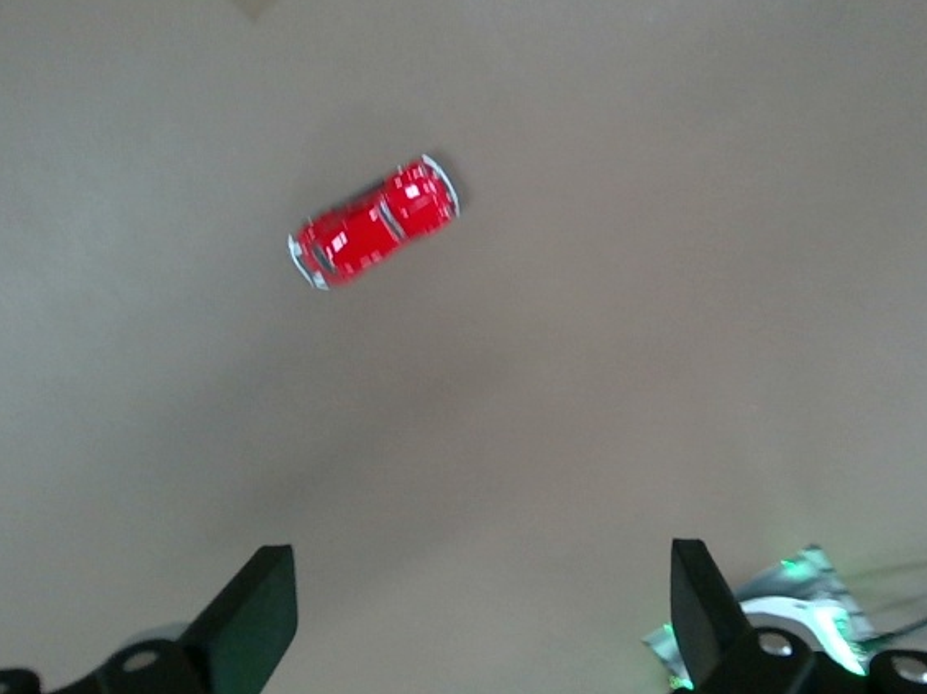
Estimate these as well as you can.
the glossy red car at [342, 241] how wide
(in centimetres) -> Side to side, the width of the glossy red car at [342, 241] is about 4.3 cm.
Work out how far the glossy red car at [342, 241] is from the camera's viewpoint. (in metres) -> The z-distance from the camera to the glossy red car at [342, 241] is 0.412 m.
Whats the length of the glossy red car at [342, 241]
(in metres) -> The longest side of the glossy red car at [342, 241] is approximately 0.119 m.
